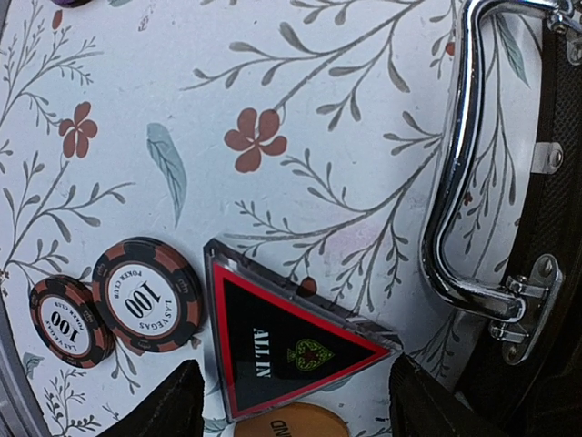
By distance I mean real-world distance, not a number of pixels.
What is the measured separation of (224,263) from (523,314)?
0.284 feet

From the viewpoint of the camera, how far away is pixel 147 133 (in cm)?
8.6

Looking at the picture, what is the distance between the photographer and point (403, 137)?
0.086 metres

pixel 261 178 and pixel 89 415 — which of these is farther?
pixel 89 415

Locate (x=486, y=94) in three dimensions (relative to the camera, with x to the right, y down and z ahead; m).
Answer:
(0.064, -0.040, 0.082)

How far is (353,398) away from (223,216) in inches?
3.25

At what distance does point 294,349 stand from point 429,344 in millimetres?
51

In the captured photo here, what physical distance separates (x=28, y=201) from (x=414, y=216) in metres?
0.140

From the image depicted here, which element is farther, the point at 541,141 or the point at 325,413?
the point at 325,413

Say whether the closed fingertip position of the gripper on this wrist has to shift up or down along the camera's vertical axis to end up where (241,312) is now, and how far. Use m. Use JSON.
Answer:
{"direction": "up", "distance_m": 0.025}

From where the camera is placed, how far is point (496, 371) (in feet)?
0.266

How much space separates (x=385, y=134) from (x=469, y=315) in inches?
2.81

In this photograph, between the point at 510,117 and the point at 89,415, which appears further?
the point at 89,415

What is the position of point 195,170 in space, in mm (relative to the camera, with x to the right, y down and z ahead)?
(-29, -14, 88)

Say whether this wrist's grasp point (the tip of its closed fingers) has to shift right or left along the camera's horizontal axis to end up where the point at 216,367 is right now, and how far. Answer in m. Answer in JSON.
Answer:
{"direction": "left", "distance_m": 0.026}

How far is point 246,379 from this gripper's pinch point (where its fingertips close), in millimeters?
16

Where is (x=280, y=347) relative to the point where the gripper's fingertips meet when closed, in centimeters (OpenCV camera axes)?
(-0.5, -1.3, -0.6)

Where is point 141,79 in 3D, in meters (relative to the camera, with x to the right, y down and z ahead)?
(-0.047, -0.043, 0.083)

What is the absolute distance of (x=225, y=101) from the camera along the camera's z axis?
0.085 metres

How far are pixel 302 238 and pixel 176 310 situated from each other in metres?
0.045

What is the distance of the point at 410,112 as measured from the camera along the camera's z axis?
8.4 centimetres

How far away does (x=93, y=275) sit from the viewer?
0.088 metres

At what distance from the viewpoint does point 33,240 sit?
0.306 feet

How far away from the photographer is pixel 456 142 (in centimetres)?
7.6

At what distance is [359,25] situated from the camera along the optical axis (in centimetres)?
8.0
